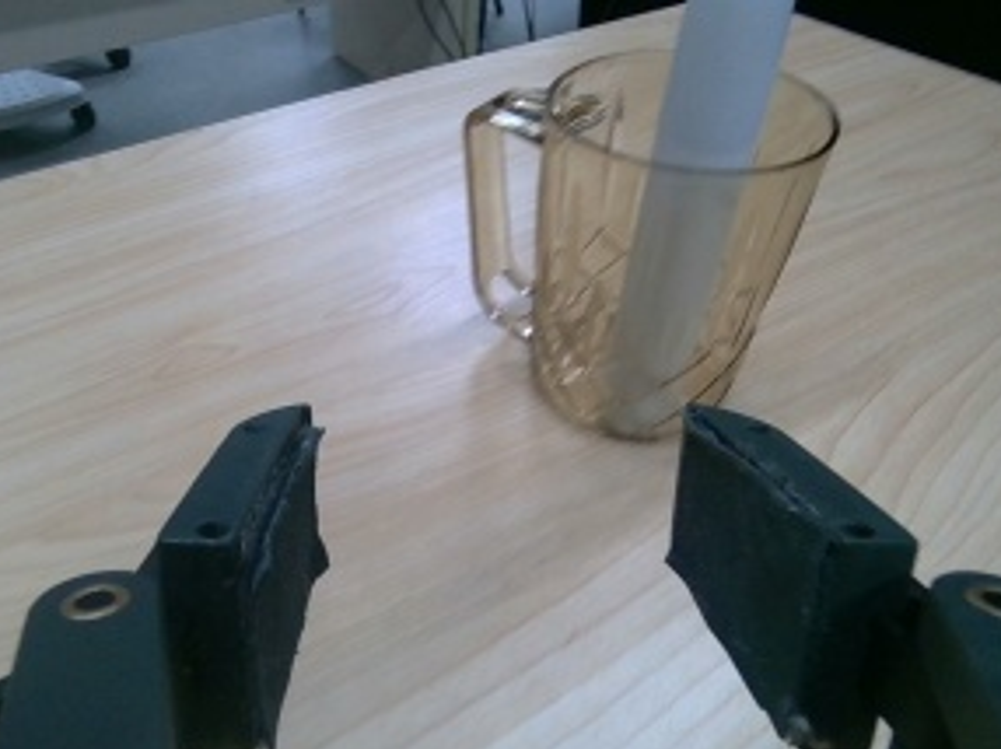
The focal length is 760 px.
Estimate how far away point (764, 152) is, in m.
0.228
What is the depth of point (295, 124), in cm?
42.2
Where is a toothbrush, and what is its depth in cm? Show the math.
Position in the image: (705, 159)
Endpoints: (643, 202), (728, 223)
Apparent size = √((728 − 643)² + (223 − 202)²) = 88 px
Real size ≈ 2.2 cm
Distance = focal length × real size ÷ apparent size = 760 × 2.2 ÷ 88 = 19.0 cm
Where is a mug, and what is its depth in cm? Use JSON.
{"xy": [656, 246], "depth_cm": 19.9}
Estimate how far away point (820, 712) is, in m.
0.076
